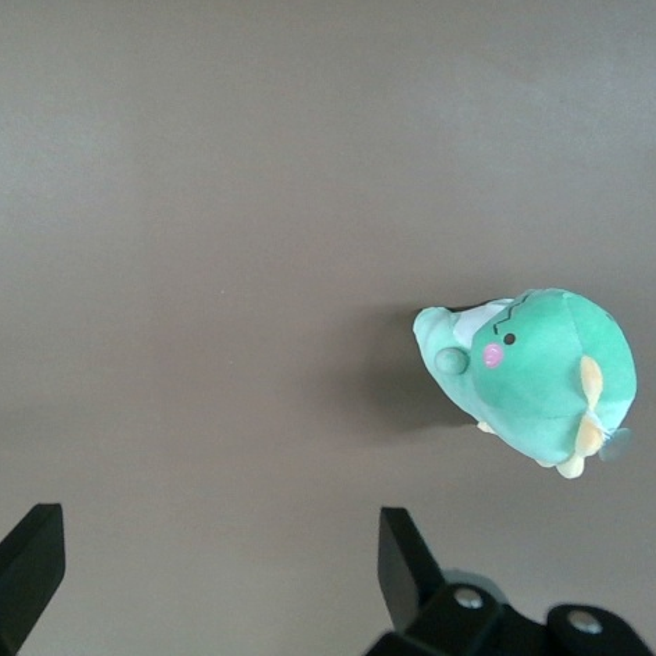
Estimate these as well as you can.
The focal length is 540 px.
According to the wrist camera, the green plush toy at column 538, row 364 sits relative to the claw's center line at 1.1 centimeters up.
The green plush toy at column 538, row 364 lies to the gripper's right.
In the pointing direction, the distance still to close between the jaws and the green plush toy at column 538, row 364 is 19.1 centimeters.
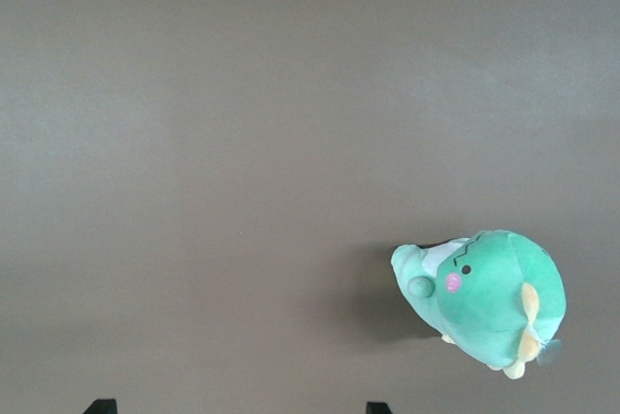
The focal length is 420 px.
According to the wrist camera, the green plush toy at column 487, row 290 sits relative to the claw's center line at 1.1 centimeters up.
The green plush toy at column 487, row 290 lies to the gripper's right.
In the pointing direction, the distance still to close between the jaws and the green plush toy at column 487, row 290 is 19.2 centimeters.
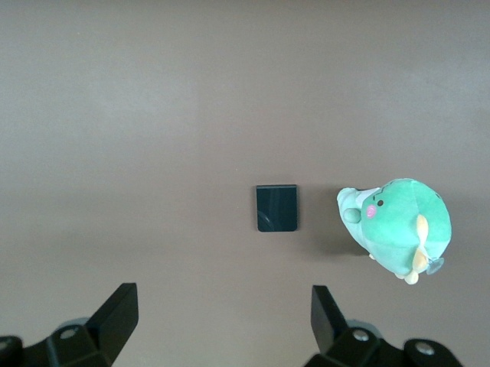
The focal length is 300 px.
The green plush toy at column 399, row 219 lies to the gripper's right.
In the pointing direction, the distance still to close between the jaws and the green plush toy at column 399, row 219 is 18.7 centimeters.
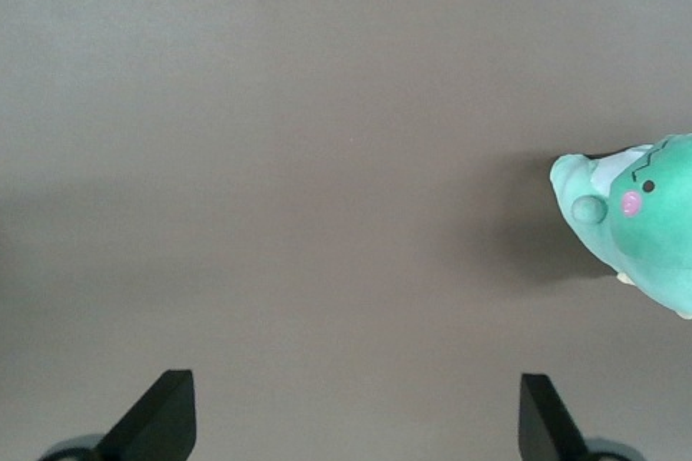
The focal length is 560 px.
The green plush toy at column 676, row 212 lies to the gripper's right.
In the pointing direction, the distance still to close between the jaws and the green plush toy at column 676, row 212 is 18.9 centimeters.
